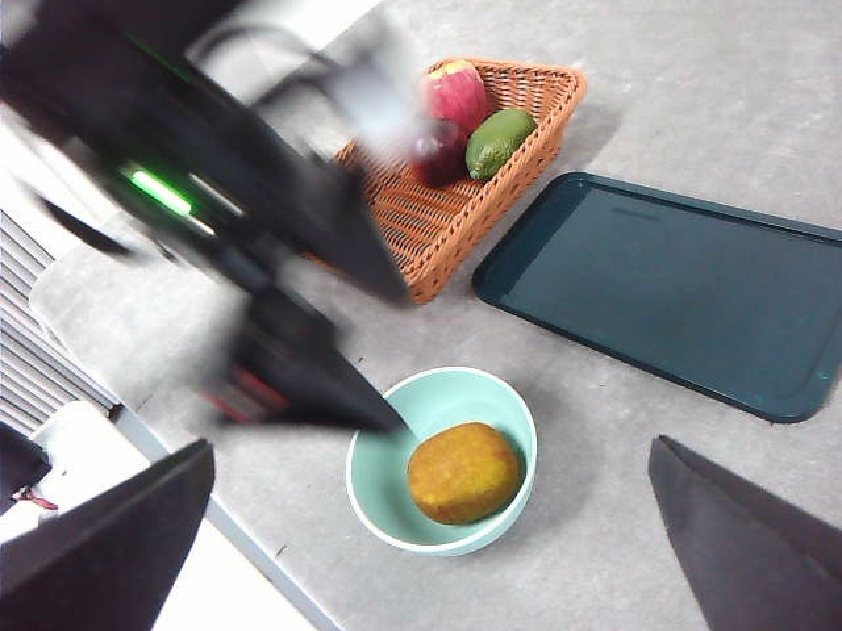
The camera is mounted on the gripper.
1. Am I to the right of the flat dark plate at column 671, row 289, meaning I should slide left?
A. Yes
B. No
B.
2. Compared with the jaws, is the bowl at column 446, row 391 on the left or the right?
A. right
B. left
A.
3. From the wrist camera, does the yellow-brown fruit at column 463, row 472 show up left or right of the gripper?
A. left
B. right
B.
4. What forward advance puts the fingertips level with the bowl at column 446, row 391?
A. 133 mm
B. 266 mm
B.
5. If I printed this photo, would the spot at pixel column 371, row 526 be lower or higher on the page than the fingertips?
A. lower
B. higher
A.
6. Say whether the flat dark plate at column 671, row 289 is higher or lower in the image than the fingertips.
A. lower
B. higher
B.
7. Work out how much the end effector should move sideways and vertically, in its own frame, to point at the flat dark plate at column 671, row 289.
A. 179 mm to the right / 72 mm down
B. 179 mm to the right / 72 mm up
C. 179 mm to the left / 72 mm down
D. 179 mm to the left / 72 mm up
A.
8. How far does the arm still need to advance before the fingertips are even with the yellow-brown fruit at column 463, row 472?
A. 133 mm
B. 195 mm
B.
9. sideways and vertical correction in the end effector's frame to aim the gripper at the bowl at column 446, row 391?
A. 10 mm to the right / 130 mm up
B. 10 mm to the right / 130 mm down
B.
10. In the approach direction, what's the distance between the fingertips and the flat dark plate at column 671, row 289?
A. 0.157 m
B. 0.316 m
B.
